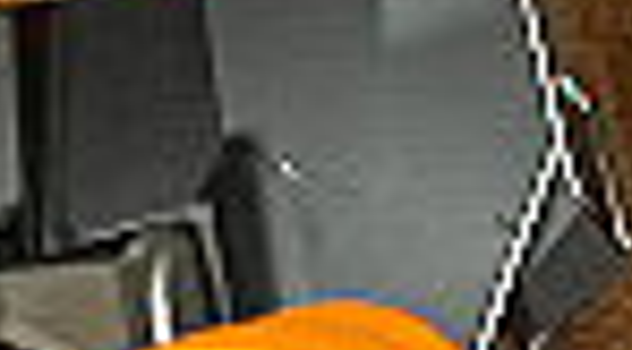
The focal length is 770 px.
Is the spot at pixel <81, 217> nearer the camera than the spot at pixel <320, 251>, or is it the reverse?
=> The spot at pixel <320, 251> is closest.
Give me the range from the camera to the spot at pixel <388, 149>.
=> 49.5 centimetres from the camera.
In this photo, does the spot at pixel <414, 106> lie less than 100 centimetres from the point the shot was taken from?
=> Yes
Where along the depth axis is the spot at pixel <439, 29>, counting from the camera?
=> Approximately 49.0 centimetres.
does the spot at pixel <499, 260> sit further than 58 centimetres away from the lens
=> No
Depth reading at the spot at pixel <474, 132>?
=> Close to 47.2 centimetres.
